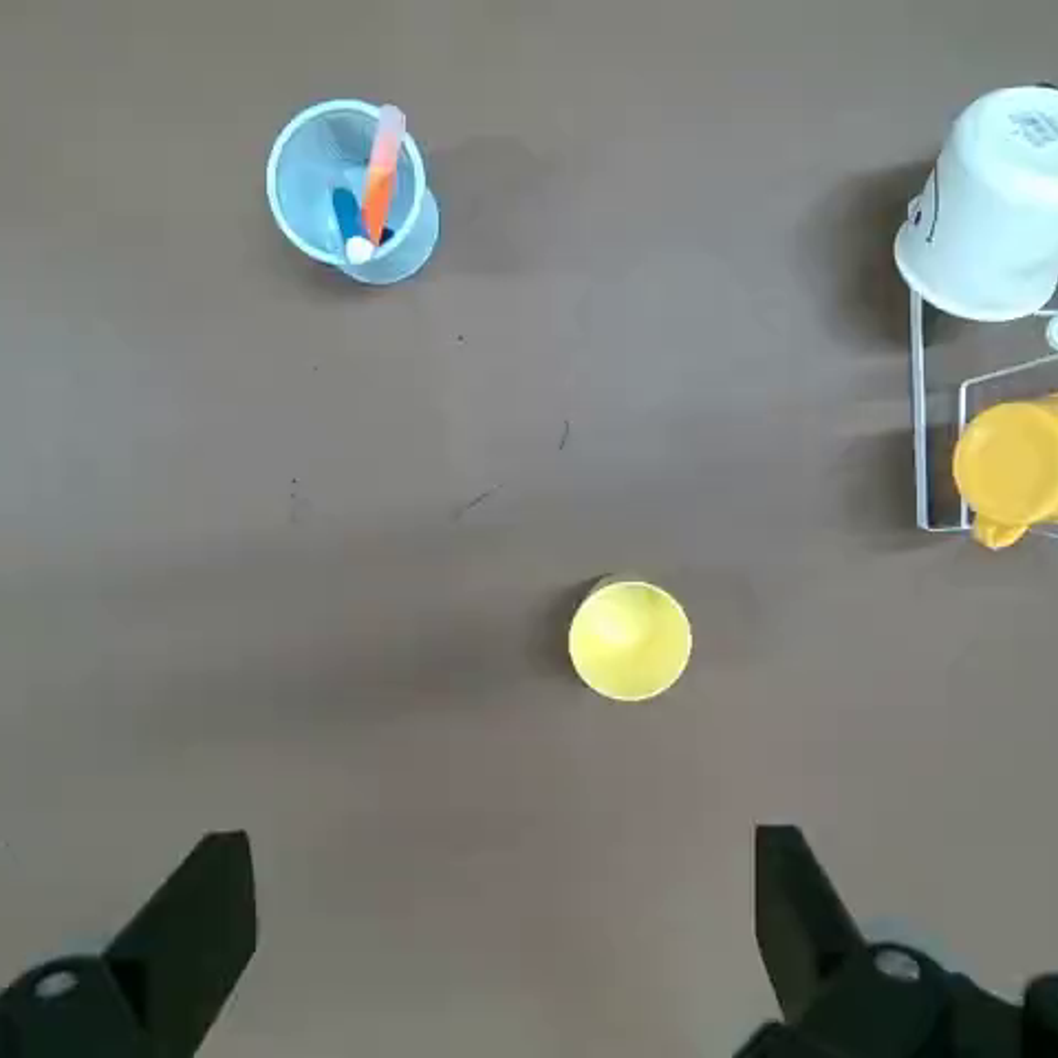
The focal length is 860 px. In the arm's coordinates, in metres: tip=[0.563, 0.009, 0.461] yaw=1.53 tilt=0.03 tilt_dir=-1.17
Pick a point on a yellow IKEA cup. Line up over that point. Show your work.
Yellow IKEA cup: pixel (631, 633)
Spot straight below the gripper: (563, 528)
Gap right in the image ≈ 0.043 m
Gap up in the image ≈ -0.059 m
Image right, in the arm's axes = (cos(yaw), sin(yaw)) = (cos(1.53), sin(1.53)) = (0.041, 0.999)
Image up, in the arm's axes = (-sin(yaw), cos(yaw)) = (-0.999, 0.041)
Move = gap right × image right + gap up × image up = 0.043 × (0.041, 0.999) + (-0.059) × (-0.999, 0.041) = (0.061, 0.041) m
New position = tip + move = (0.563, 0.009) + (0.061, 0.041) = (0.624, 0.050) m
Distance to move = √(0.061² + 0.041²) = 0.073 m
Lined up before the move (within 0.02 m)? 0.073 ≥ 0.02, so no
